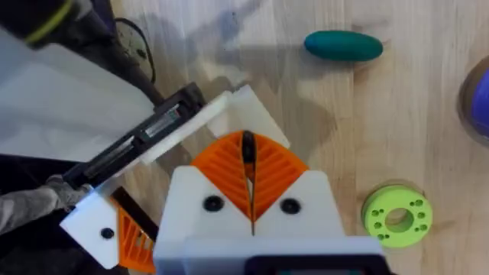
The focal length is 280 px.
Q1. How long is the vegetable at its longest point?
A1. About 0.09 metres.

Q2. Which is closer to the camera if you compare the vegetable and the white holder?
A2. The white holder.

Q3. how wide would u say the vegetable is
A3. About 0.03 metres.

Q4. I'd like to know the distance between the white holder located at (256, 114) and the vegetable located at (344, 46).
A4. About 0.18 metres.

